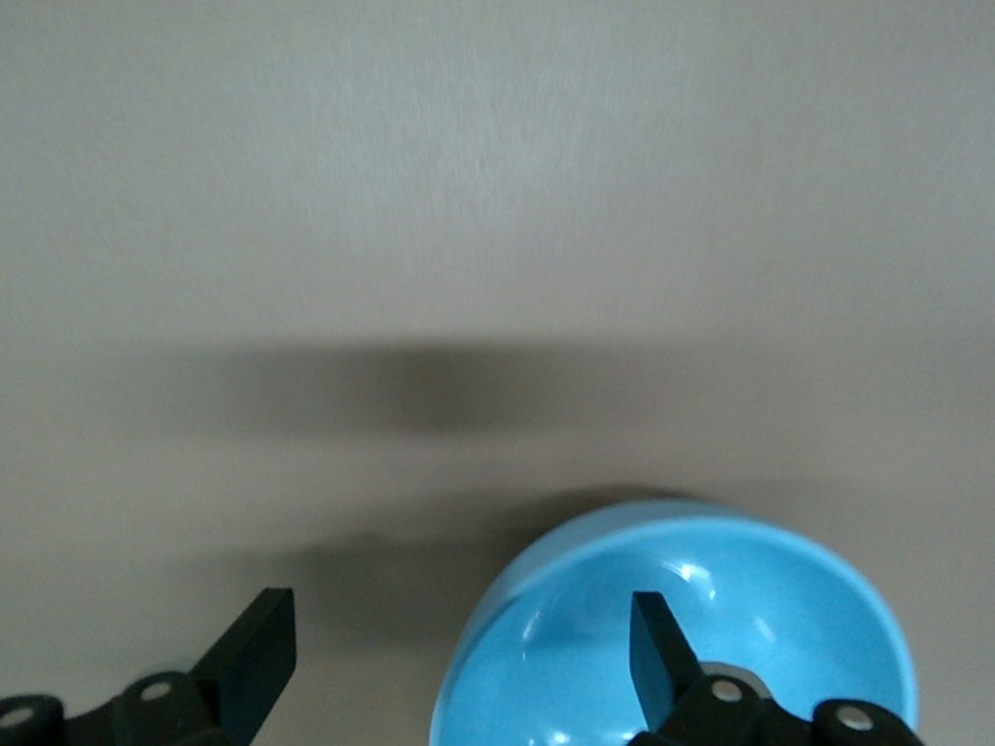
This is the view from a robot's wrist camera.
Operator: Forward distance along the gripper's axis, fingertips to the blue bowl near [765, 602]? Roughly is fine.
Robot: around 0.03 m
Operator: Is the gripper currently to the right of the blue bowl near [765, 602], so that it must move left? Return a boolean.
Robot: false
